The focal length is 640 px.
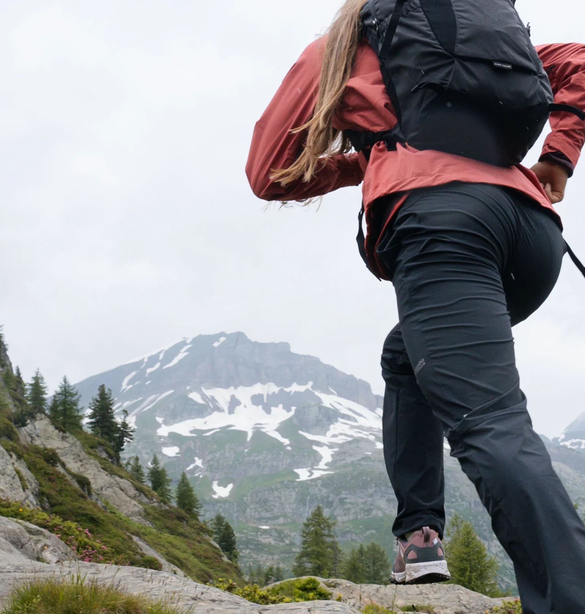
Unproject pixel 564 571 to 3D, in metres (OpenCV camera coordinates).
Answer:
(0.78, 0.76, 1.82)

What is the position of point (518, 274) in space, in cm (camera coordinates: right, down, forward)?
(89, -13, 250)

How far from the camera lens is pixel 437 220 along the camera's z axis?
2.26m

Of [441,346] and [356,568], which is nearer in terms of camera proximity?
[441,346]

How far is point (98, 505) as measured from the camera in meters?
32.3

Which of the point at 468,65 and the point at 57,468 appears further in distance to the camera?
the point at 57,468

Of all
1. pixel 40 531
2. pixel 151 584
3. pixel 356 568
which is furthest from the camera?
pixel 356 568

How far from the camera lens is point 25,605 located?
4.12 meters

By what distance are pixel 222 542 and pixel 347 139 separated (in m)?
70.5

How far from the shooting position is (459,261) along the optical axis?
2.25m

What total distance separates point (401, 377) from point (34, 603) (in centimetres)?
283

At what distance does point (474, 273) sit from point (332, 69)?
3.55 ft

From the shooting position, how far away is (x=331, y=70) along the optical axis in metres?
2.68

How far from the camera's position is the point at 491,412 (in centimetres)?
208

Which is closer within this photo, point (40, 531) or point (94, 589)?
point (94, 589)

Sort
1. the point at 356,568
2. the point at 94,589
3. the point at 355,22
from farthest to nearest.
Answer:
the point at 356,568
the point at 94,589
the point at 355,22

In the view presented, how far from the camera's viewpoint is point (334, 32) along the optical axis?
2785 millimetres

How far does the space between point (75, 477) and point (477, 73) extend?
1477 inches

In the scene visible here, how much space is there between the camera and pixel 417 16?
246 centimetres

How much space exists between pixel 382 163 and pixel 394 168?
91 millimetres

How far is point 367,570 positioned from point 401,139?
77.0m

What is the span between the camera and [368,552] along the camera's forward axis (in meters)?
76.0

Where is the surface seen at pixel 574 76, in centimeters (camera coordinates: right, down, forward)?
(125, -102, 279)
